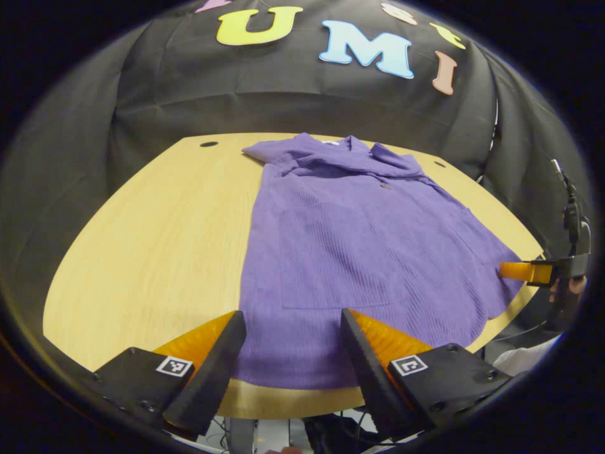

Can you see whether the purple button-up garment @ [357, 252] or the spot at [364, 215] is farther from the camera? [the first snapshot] The spot at [364, 215]
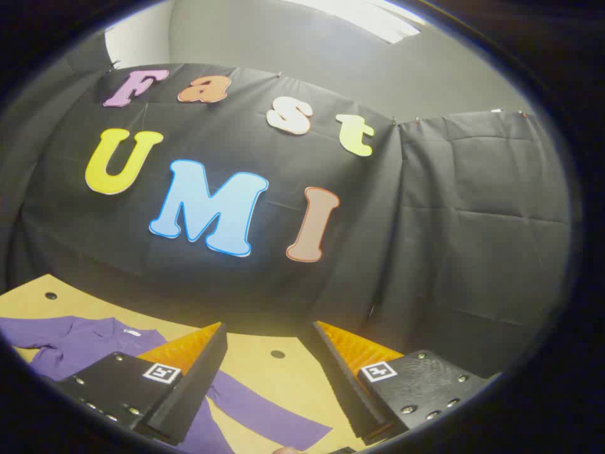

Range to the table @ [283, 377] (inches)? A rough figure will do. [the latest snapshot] 17 inches
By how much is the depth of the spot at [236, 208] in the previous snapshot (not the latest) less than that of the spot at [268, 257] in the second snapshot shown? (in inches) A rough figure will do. 15 inches
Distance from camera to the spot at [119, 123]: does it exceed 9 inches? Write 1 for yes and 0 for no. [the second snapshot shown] 1
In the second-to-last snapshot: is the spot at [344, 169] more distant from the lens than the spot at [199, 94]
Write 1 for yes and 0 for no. 0
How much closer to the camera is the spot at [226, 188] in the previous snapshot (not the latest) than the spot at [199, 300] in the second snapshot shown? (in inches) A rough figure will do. 10 inches
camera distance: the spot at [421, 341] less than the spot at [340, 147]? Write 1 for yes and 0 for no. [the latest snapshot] 1
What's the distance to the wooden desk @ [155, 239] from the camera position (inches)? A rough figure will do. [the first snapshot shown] 9 inches
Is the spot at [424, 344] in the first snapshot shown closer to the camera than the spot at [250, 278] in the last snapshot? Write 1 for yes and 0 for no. 1
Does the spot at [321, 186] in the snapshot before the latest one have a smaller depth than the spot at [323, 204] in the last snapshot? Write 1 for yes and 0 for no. 1
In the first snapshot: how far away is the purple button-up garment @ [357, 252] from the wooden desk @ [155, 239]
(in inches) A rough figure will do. 10 inches
